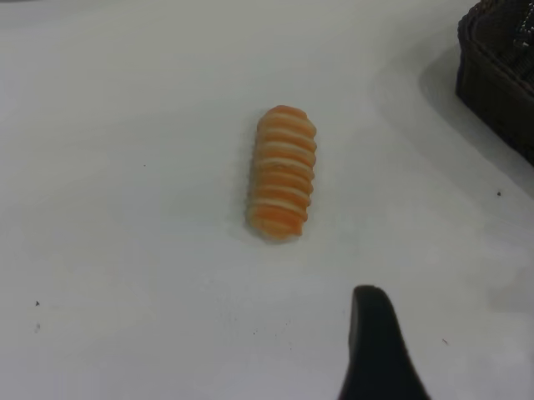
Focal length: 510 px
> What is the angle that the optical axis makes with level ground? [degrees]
63
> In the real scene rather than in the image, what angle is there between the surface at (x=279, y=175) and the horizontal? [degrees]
5
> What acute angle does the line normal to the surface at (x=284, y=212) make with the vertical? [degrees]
18
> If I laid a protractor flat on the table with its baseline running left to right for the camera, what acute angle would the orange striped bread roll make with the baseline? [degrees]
84
